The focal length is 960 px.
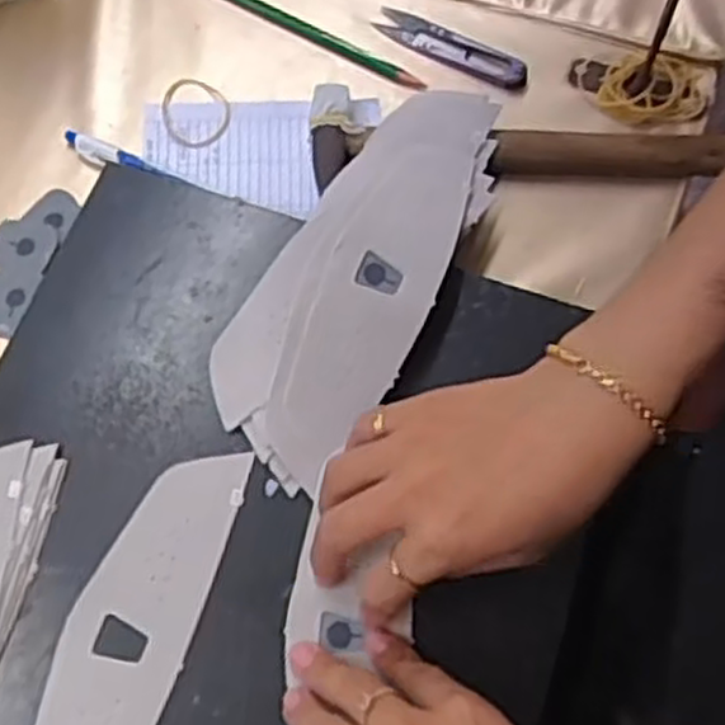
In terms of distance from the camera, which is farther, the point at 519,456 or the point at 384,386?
the point at 384,386

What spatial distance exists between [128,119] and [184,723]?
0.336 m

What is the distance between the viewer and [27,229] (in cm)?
53.5

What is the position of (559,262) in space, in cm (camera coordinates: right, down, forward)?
(10.8, -5.6, 53.2)

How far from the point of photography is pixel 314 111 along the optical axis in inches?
21.35

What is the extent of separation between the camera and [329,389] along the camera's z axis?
1.522 feet

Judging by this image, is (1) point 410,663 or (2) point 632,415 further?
(1) point 410,663

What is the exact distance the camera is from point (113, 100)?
0.562 meters

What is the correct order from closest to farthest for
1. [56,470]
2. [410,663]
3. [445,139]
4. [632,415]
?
[632,415], [410,663], [56,470], [445,139]

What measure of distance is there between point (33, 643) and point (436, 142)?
322mm

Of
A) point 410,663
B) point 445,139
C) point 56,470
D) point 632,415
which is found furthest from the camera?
point 445,139

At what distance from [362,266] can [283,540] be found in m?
0.136

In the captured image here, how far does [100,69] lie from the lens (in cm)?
57.1

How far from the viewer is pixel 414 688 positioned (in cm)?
39.6

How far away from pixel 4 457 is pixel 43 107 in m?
0.228

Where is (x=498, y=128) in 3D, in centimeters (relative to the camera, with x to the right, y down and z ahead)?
(7.7, -13.5, 54.4)

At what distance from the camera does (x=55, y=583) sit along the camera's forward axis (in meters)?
0.446

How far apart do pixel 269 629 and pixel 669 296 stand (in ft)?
0.742

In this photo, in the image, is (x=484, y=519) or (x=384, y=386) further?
(x=384, y=386)

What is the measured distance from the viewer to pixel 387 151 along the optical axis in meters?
0.508

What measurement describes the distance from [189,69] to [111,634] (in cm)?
33.2

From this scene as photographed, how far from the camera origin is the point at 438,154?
514mm

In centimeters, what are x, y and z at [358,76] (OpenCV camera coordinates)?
(-0.2, -17.3, 56.6)
